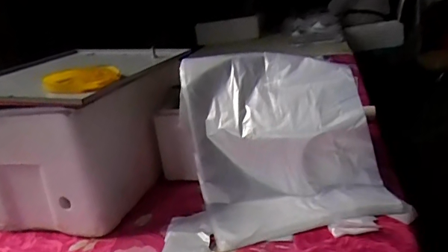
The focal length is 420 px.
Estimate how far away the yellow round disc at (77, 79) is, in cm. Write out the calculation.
Edges: (42, 84), (121, 75)
Physical span ≈ 13.7 cm
Apparent span = √((121 − 42)² + (84 − 75)²) = 80 px
Depth = focal length × physical span ÷ apparent span = 420 × 13.7 ÷ 80 = 71.9 cm
